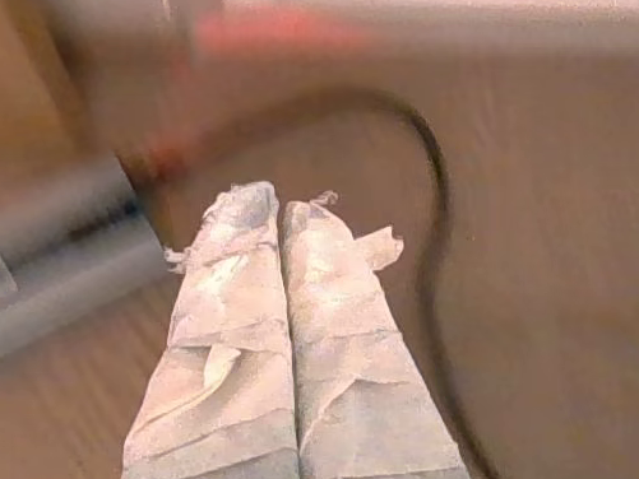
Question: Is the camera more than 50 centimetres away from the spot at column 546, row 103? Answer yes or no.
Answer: Yes

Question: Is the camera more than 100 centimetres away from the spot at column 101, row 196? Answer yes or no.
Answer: No

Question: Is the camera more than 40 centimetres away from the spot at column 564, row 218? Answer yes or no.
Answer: Yes

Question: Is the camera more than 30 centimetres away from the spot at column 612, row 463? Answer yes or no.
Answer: Yes

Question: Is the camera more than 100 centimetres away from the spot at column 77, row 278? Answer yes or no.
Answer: No

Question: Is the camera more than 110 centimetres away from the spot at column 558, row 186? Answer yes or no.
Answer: No

